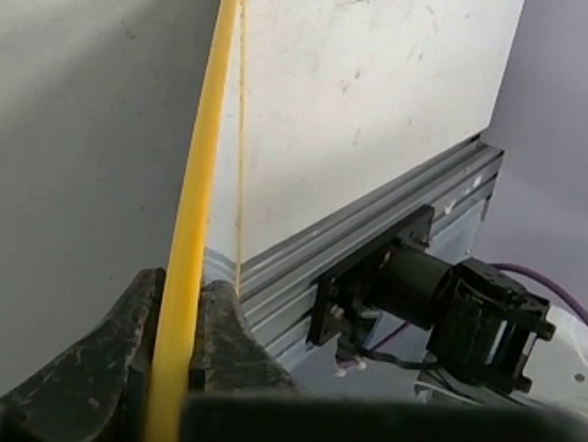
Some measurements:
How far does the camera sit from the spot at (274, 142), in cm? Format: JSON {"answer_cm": 41.8}
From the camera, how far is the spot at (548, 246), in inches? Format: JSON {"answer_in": 33.6}
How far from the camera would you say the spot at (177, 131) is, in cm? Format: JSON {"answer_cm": 33.6}
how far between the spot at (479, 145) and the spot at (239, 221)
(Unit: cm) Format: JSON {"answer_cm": 47.8}
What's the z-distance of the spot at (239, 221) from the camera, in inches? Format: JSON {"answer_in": 16.5}
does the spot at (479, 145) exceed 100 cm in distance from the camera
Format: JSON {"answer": false}
